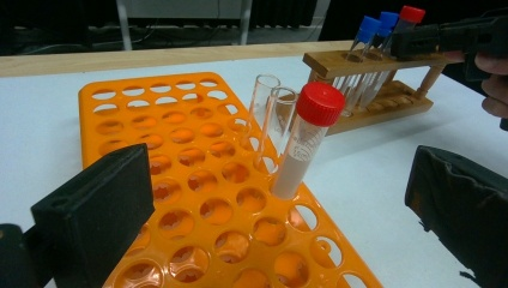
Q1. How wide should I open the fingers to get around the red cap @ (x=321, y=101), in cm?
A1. 1.9

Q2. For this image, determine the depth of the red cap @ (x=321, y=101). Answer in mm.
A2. 113

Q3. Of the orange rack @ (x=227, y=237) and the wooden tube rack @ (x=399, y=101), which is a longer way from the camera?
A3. wooden tube rack

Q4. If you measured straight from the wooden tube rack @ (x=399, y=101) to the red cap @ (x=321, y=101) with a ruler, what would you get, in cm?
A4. 30.3

